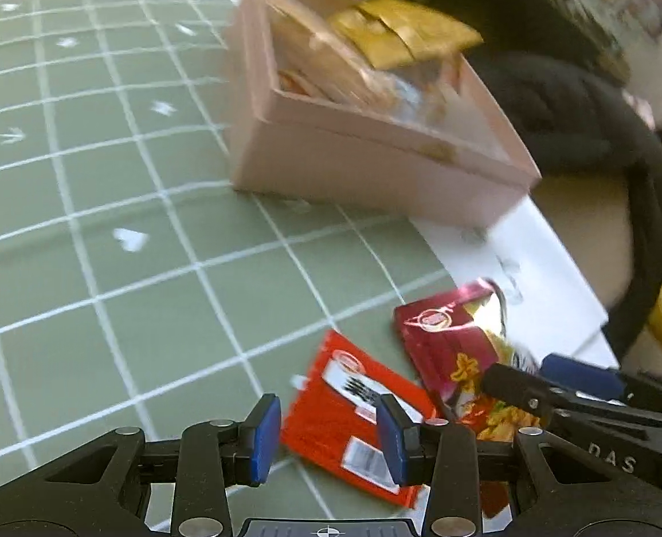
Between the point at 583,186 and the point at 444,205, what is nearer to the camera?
the point at 444,205

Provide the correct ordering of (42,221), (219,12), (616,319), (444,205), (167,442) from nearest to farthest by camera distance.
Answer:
(167,442), (42,221), (444,205), (219,12), (616,319)

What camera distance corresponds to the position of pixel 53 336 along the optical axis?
0.484ft

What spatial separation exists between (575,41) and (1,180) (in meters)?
2.038

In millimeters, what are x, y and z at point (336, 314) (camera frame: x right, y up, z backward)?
(3, -23, -214)

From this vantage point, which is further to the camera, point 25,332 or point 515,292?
point 515,292

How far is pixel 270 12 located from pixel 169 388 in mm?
258

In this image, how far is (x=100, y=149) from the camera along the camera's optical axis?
0.679 ft

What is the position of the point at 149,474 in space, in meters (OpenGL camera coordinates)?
(-0.041, -0.046, -0.083)

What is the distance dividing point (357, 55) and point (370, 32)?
29 millimetres

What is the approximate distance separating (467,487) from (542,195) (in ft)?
2.176

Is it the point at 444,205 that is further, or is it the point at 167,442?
the point at 444,205

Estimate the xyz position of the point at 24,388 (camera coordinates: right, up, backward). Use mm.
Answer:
(-120, -45, -131)

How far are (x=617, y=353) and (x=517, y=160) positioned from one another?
481mm

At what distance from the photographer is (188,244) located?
0.655 feet

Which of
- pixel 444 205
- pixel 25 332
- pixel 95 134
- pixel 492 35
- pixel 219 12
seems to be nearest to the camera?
pixel 25 332

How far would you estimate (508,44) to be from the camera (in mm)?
1745

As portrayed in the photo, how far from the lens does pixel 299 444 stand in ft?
0.543

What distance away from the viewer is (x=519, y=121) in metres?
0.615

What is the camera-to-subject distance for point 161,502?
5.11 inches

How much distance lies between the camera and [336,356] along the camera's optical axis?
0.195 metres

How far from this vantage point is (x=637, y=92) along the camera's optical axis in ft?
10.029

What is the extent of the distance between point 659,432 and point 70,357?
234mm
